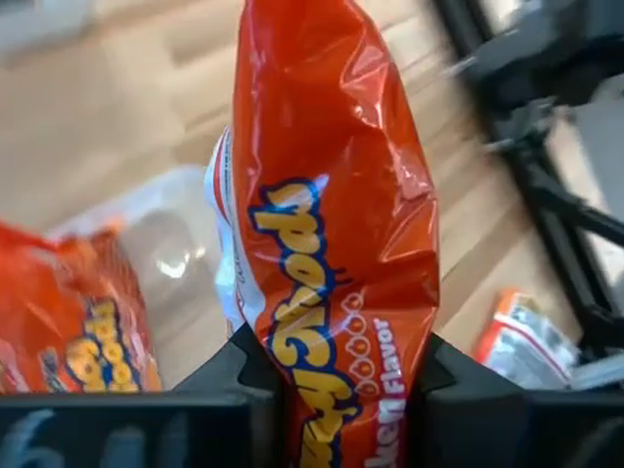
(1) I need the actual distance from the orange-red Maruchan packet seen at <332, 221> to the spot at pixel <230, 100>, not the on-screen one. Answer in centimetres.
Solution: Approx. 32.4cm.
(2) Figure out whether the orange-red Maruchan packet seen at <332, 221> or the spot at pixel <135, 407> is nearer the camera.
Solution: The spot at pixel <135, 407>.
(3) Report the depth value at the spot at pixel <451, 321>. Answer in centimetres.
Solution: Approx. 47.8cm.
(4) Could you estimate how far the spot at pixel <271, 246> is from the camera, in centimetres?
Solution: Approx. 6.9cm.
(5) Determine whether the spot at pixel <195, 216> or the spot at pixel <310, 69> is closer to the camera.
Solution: The spot at pixel <310, 69>.
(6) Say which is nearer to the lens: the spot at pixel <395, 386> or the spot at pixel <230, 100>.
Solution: The spot at pixel <395, 386>.
